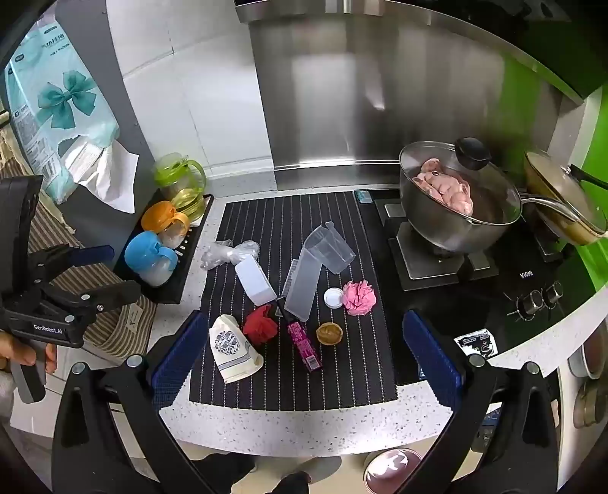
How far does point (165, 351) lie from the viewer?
69 millimetres

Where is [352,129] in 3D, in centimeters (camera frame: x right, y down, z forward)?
(10.3, -24.8, 44.7)

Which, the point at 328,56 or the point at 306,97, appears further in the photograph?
the point at 306,97

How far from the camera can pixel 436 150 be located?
373 mm

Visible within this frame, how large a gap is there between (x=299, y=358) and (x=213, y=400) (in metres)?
0.146

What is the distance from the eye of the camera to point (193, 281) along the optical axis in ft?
1.341

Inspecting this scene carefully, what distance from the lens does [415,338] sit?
8.8cm

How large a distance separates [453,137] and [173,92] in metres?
0.643

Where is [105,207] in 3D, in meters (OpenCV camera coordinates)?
(-0.368, -0.072, 0.314)

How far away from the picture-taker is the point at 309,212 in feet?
1.628

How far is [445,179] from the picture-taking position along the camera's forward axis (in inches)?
12.45

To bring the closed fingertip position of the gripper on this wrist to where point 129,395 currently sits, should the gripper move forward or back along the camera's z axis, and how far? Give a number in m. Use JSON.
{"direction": "back", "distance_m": 0.085}

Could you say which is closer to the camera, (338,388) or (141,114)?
(338,388)

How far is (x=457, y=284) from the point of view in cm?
34.4

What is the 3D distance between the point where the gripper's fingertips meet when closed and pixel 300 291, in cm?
21.4

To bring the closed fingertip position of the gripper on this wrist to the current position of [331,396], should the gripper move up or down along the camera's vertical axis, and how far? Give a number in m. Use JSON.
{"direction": "down", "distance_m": 0.167}

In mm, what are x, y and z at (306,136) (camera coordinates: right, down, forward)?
(5, -233, 462)

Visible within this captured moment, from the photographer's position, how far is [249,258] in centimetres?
36.9

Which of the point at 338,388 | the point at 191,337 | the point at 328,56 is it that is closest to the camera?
the point at 191,337

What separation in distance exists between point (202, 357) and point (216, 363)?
0.028 m

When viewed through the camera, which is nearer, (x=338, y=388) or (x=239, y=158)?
(x=338, y=388)

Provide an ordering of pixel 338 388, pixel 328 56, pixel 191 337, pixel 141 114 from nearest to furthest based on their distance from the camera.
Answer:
pixel 191 337, pixel 338 388, pixel 328 56, pixel 141 114

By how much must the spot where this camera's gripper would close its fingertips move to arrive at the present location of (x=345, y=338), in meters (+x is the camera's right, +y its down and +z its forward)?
(0.060, 0.099, 0.193)

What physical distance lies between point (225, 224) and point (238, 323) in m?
0.239

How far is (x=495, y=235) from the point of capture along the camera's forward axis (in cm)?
24.8

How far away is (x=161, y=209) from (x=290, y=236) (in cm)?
27.7

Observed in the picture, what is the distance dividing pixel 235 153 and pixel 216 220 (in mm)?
161
